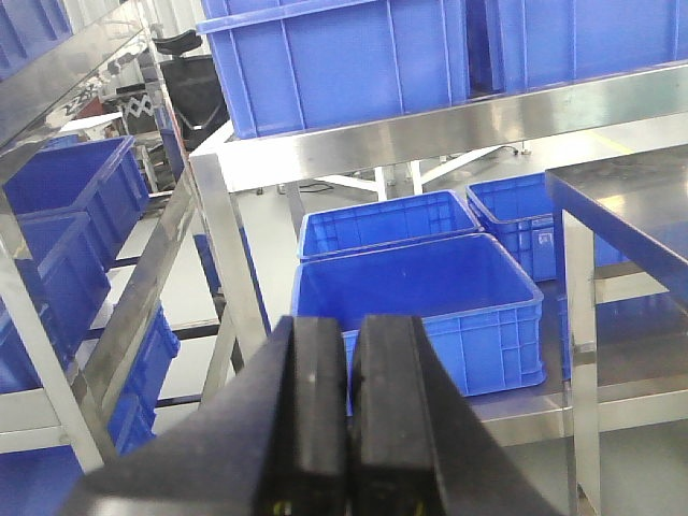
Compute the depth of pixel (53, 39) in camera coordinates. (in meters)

0.969 m

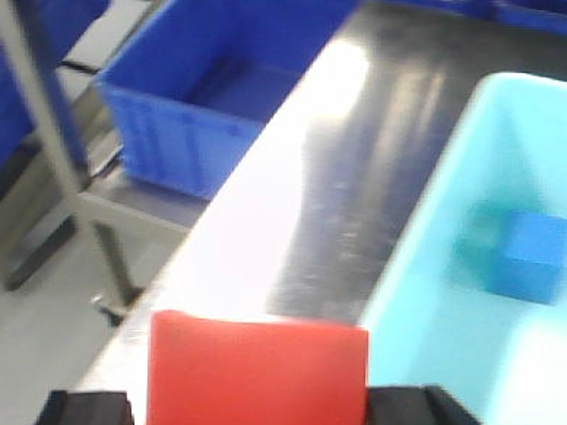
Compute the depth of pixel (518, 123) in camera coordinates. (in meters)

0.409 m

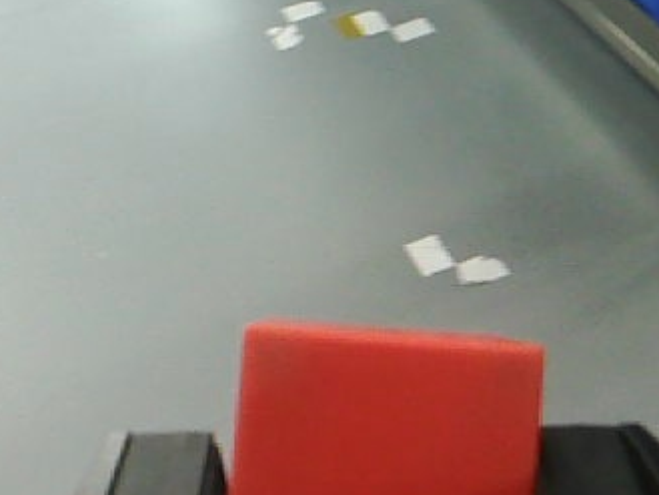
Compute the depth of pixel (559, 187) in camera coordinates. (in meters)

1.461 m

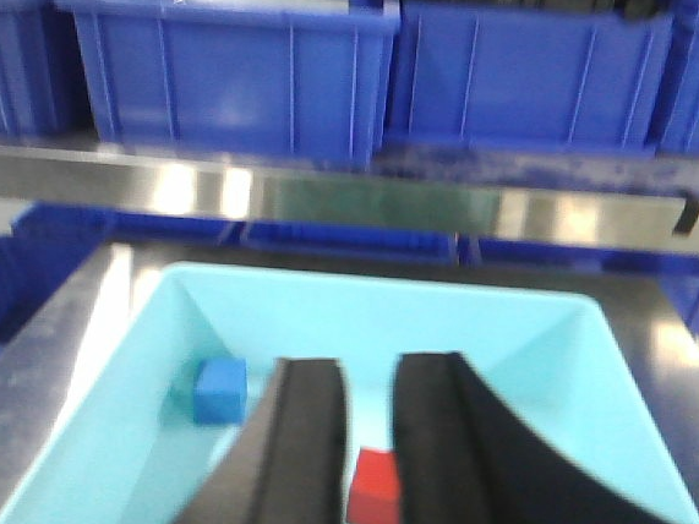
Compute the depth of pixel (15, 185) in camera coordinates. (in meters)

0.640 m

